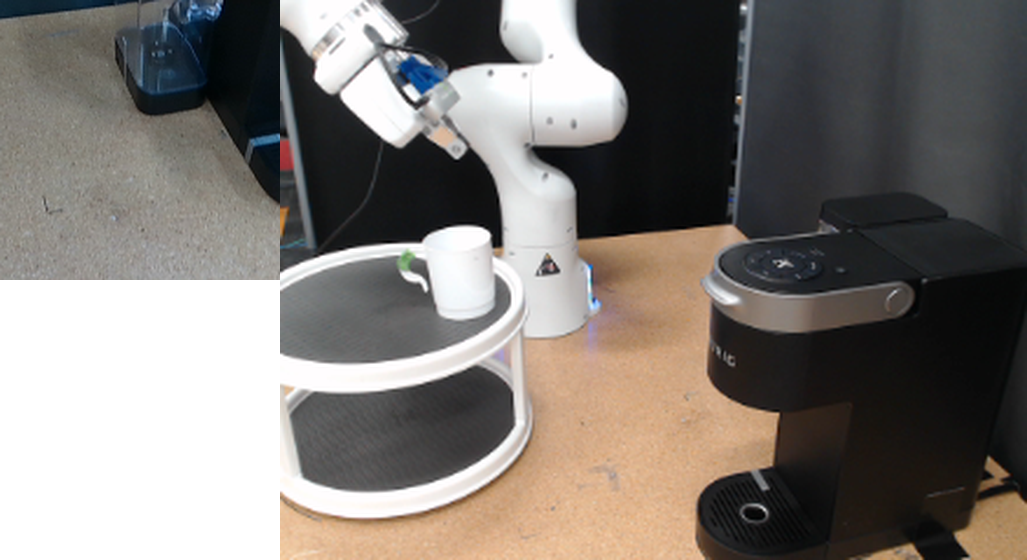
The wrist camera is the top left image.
From this vantage point, how far off is the bench at (13, 173)?
(A) 52.6 cm (B) 31.6 cm (C) 87.5 cm
Answer: A
Tell me the distance from the camera to the surface at (37, 110).
(A) 58.8 cm (B) 33.2 cm (C) 18.8 cm (D) 10.6 cm
Answer: A
Which is nearest the camera out of the surface at (63, 52) and the surface at (140, 143)?
(A) the surface at (140, 143) (B) the surface at (63, 52)
Answer: A
At what distance from the camera does the surface at (116, 8) appear?
(A) 60.9 cm (B) 13.9 cm (C) 6.6 cm (D) 29.1 cm
Answer: A
